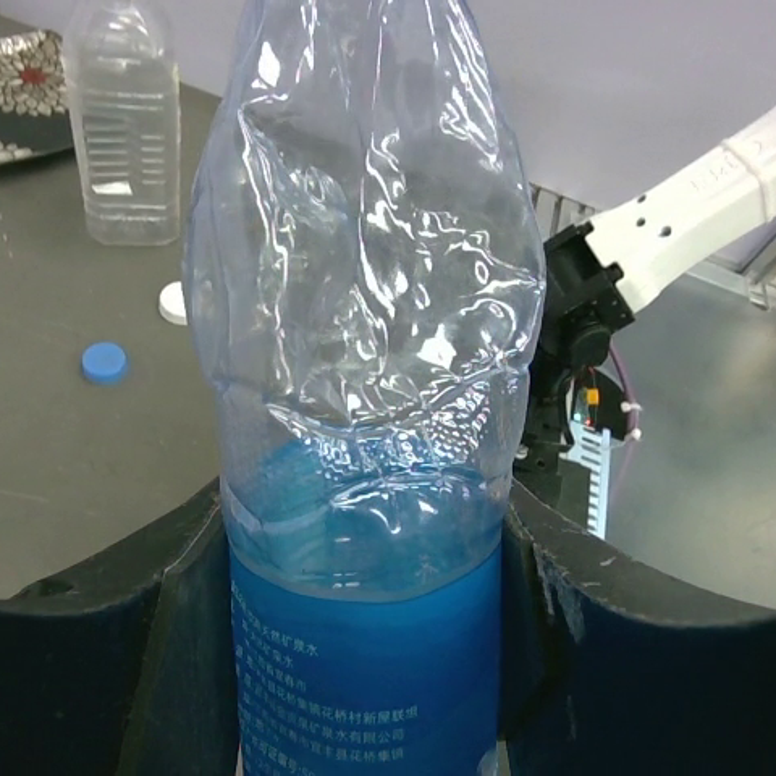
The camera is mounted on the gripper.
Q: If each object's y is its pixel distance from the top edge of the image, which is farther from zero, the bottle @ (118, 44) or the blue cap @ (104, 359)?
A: the blue cap
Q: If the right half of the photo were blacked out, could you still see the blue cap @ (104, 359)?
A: yes
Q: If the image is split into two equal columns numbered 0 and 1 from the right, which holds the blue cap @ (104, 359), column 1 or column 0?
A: column 1
